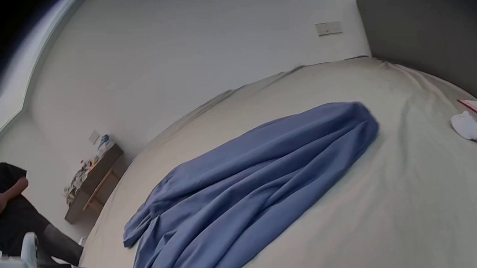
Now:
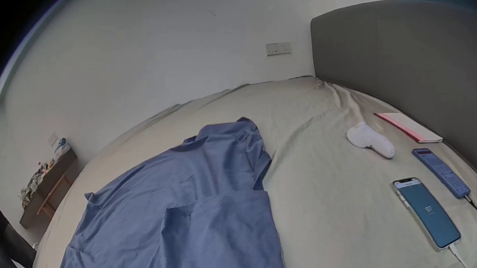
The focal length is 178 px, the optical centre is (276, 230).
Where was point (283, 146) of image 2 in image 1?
[398, 131]
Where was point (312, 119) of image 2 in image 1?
[407, 102]
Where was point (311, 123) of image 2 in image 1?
[409, 106]
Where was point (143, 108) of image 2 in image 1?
[191, 98]
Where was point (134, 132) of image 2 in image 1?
[185, 121]
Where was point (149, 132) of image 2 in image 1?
[205, 119]
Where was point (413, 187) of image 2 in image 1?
out of view
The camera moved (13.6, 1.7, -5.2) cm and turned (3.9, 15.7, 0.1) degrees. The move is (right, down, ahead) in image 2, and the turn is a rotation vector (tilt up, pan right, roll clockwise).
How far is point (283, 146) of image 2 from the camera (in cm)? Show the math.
Match in image 1: (398, 131)
Lens distortion: too large to triangulate
Depth ≈ 36.7 cm
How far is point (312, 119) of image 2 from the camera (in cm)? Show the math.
Match in image 1: (407, 102)
Lens distortion: too large to triangulate
Depth ≈ 44.9 cm
